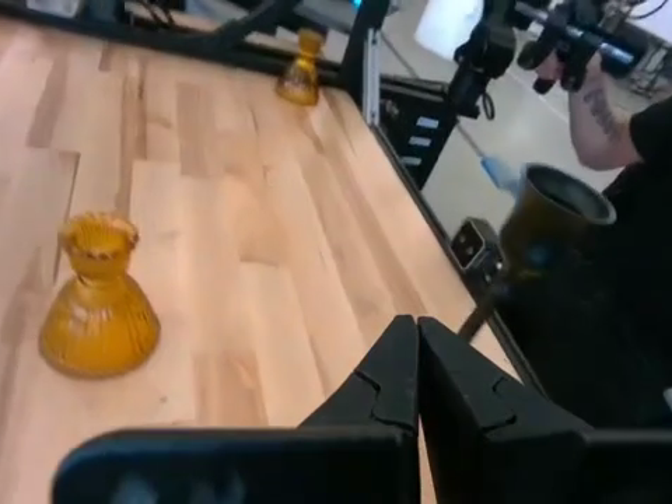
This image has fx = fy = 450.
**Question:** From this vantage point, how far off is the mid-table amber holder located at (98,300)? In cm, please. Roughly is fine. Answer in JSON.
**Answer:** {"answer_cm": 27}

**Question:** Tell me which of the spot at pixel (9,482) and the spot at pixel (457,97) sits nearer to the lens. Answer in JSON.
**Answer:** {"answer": "spot at pixel (9,482)"}

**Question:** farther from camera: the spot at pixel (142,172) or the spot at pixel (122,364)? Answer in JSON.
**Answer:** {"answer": "spot at pixel (142,172)"}

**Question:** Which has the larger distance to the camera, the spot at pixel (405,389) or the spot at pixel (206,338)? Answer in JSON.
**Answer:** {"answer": "spot at pixel (206,338)"}

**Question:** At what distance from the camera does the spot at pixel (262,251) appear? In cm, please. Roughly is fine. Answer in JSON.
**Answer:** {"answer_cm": 36}

